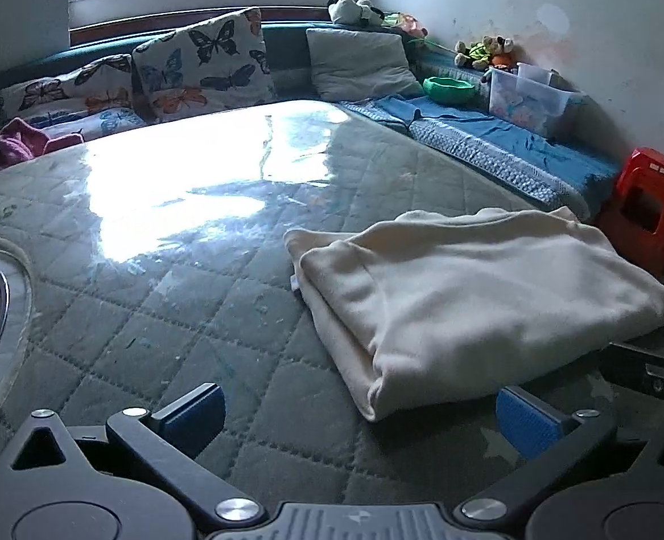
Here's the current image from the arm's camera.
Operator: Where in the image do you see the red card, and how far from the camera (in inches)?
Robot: No red card in view
Operator: Along the viewing direction, how far away is the quilted grey-green table cover located at (160, 330), in inches?
Robot: 9.4 inches
Operator: what depth is pixel (353, 271) at
(Unit: inches)
Robot: 10.5 inches
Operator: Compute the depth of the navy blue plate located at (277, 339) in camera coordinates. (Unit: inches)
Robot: Not visible
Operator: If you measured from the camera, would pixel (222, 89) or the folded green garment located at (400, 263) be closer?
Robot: No folded green garment in this image
Operator: Give the depth of pixel (530, 374) relative to the camera. (Unit: inches)
Robot: 8.2 inches
Operator: is the cream garment located at (473, 295) closer than 22 inches to the camera
Return a boolean.
Robot: True
